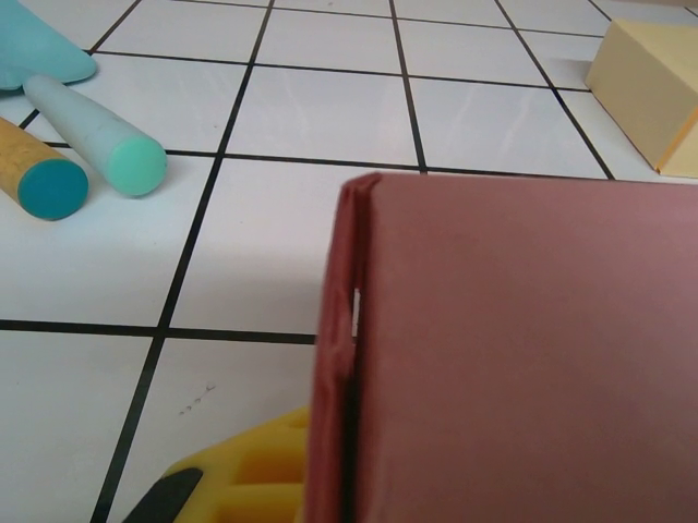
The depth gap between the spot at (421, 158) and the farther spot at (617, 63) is 4 cm.
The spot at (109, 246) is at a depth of 17 cm.
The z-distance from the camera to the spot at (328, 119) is 24 cm.
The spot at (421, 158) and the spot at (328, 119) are 6 cm apart.
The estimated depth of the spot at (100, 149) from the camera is 17 cm.
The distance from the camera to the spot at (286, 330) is 15 cm.
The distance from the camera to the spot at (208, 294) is 15 cm.
